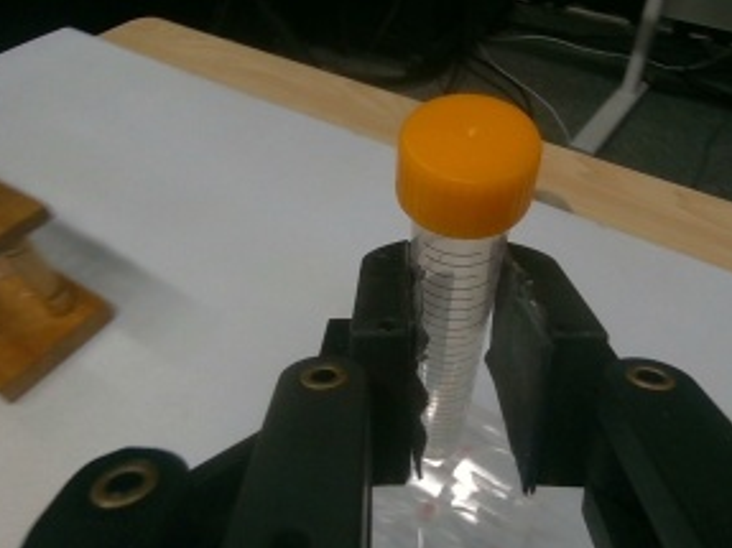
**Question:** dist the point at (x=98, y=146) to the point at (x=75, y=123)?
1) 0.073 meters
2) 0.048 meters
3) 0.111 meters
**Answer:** 2) 0.048 meters

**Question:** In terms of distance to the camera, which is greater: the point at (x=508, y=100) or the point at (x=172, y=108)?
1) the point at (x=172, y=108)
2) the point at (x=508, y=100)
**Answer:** 2) the point at (x=508, y=100)

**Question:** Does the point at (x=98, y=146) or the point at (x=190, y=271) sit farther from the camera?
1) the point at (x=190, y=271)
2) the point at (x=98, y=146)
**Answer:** 2) the point at (x=98, y=146)

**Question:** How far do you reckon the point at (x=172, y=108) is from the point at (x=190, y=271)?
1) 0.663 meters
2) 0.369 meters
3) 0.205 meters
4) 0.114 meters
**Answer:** 3) 0.205 meters

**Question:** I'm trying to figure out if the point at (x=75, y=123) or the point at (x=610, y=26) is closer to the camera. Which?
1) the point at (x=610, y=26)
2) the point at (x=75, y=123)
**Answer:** 2) the point at (x=75, y=123)

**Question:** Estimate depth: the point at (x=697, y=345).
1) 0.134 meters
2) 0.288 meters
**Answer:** 2) 0.288 meters

